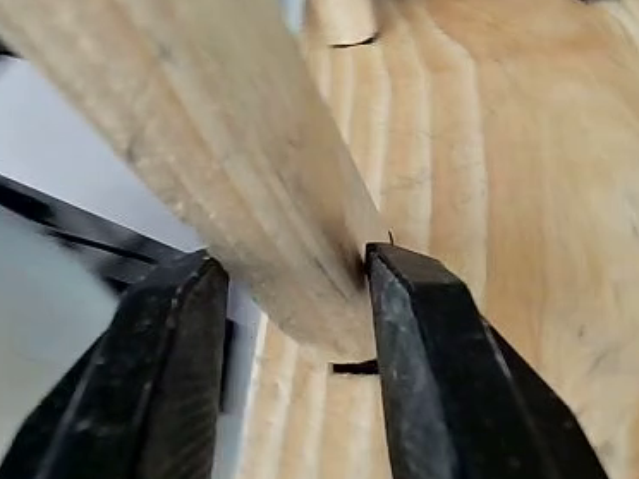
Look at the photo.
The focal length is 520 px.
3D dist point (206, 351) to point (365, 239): 2 inches
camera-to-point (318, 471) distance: 5 inches
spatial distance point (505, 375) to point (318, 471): 3 inches
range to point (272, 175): 3 inches
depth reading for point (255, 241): 3 inches
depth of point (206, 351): 3 inches
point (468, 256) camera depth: 6 inches
